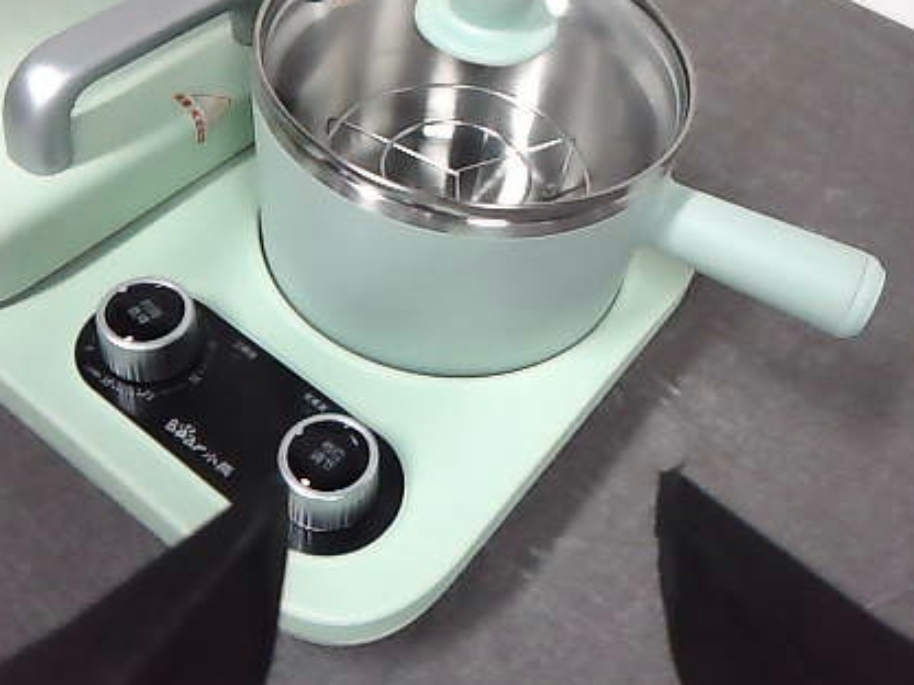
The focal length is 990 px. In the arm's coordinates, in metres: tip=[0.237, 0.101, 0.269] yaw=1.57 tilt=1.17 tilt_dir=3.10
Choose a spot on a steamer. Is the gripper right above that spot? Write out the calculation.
Steamer: at (453, 277)
Spot straight below the gripper: below the image
Offset right in the image ≈ 0.006 m
Offset up in the image ≈ 0.163 m
Image right, in the arm's axes = (cos(yaw), sin(yaw)) = (cos(1.57), sin(1.57)) = (0.001, 1.000)
Image up, in the arm's axes = (-sin(yaw), cos(yaw)) = (-1.000, 0.001)
Move = offset right · image right + offset up · image up = 0.006 · (0.001, 1.000) + 0.163 · (-1.000, 0.001) = (-0.163, 0.006) m
New position = tip + move = (0.237, 0.101) + (-0.163, 0.006) = (0.074, 0.107) m
Length of the move = √((-0.163)² + 0.006²) = 0.163 m
Lined up (within 0.02 m)? 0.163 ≥ 0.02, so no
